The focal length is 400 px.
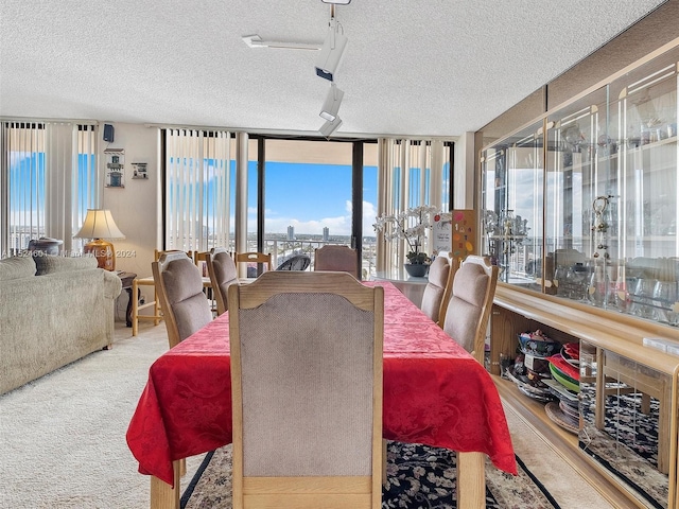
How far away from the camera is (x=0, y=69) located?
327 centimetres

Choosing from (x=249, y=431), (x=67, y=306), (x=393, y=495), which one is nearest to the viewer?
(x=249, y=431)

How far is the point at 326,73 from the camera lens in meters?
2.29

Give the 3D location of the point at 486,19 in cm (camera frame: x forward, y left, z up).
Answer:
(238, -87, 139)

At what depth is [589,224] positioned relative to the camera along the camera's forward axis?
248 cm

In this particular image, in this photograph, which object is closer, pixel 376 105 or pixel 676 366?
pixel 676 366

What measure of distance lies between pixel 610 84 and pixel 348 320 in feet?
7.58

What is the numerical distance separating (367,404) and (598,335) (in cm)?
140

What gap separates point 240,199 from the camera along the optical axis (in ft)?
16.7

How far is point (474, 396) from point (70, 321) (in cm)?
319

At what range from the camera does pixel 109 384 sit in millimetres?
2848

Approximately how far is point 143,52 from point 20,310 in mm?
1962

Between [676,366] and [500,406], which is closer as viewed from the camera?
[500,406]

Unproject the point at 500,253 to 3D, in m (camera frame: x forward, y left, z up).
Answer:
(3.86, -1.54, 0.01)

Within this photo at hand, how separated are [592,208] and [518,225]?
1.04 m

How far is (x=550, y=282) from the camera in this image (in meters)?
2.93

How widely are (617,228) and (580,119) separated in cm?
83

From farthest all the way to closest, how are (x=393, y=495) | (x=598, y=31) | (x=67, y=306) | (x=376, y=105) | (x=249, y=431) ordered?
(x=376, y=105), (x=67, y=306), (x=598, y=31), (x=393, y=495), (x=249, y=431)

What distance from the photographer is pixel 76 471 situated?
5.91 feet

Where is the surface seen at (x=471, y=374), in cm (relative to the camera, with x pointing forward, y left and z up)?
(117, -38, -35)

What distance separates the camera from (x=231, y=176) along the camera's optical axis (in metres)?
5.06

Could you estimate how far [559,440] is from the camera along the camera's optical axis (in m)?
2.14

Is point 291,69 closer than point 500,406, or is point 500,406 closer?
point 500,406
